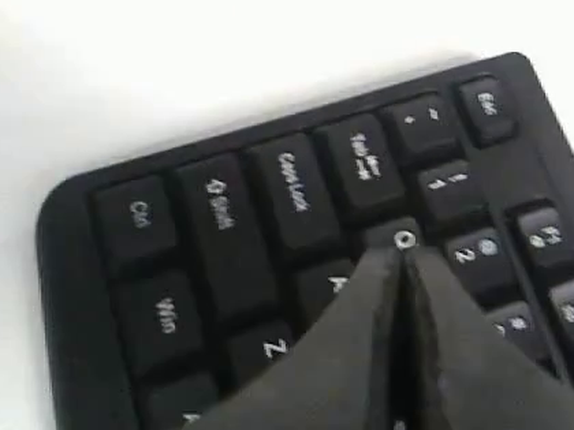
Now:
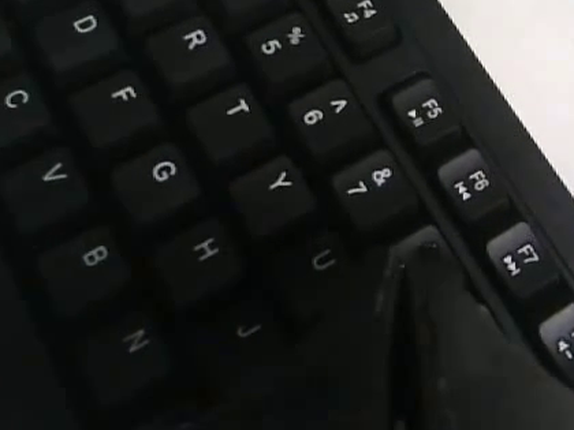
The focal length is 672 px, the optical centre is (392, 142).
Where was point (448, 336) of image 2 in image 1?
on the gripper
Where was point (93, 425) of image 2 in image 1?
out of view
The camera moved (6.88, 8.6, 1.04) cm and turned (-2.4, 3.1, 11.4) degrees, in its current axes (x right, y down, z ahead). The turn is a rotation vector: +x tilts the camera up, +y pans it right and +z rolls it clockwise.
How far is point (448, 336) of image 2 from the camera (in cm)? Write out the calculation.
Match in image 1: it moves with the camera, so can't triangulate
Depth ≈ 8.3 cm
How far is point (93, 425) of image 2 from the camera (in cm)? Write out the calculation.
Match in image 1: out of view, so can't triangulate
Depth ≈ 12.2 cm
